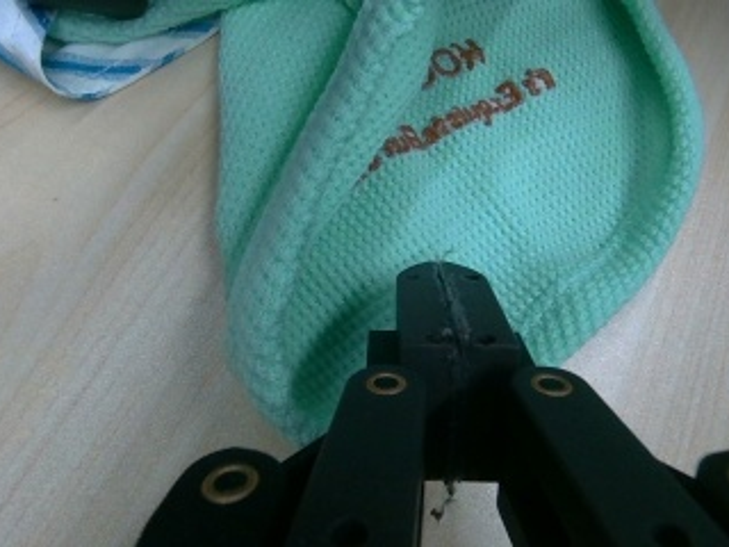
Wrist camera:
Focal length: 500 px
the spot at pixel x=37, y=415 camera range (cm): 10.3
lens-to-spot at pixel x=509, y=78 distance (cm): 13.6
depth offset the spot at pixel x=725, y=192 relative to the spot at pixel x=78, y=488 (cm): 3.2
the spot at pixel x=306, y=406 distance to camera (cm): 8.8
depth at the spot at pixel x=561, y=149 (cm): 13.2
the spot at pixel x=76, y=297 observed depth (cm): 11.1
